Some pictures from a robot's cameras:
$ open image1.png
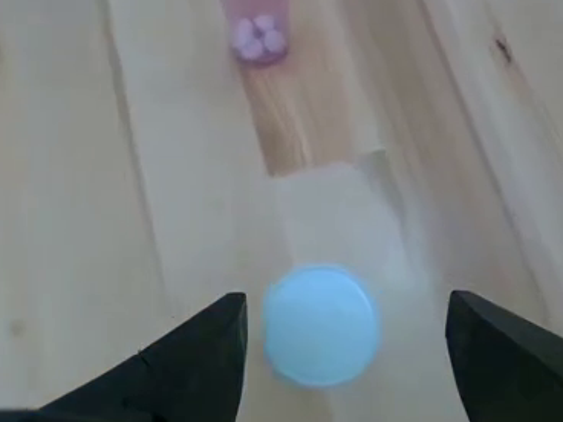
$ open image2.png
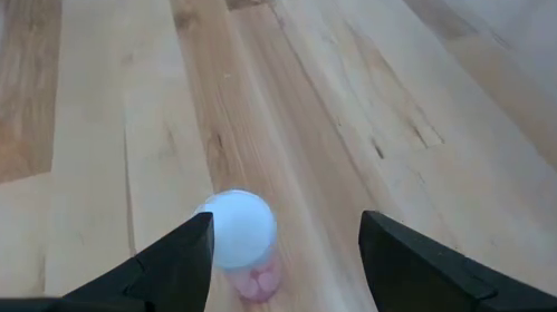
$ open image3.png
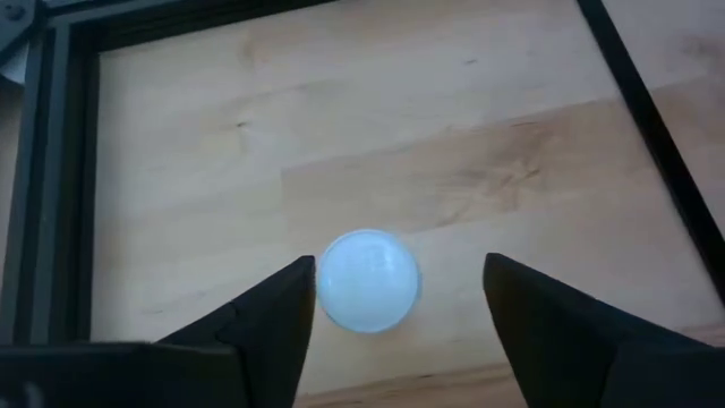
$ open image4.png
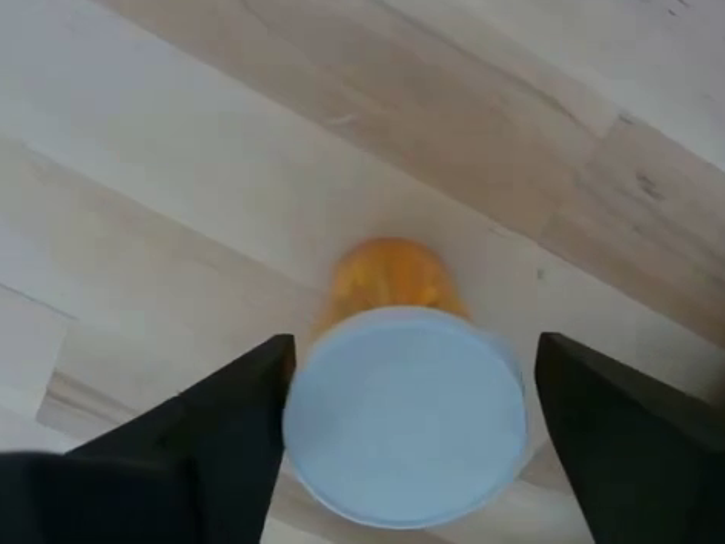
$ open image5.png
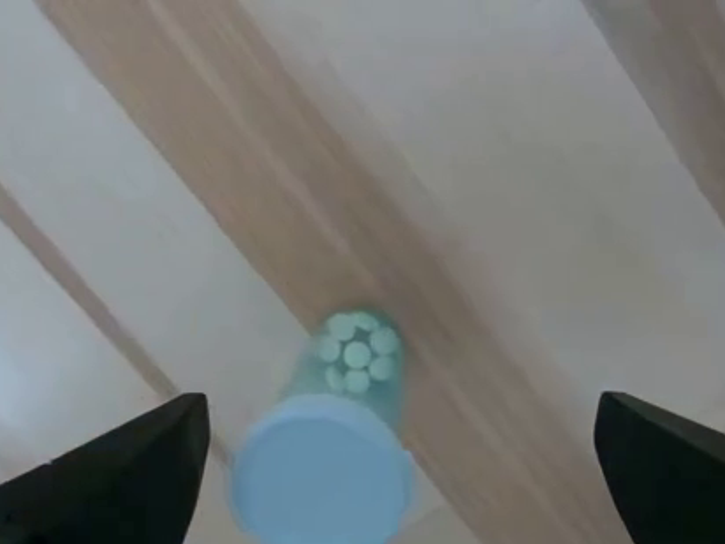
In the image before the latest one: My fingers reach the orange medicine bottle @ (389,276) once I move 1 cm left, 1 cm up and 2 cm forward.
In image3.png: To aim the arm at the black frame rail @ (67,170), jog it 15 cm left and 1 cm up.
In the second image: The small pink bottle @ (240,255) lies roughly 2 cm from the fingertips.
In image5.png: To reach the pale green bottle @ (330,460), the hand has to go left.
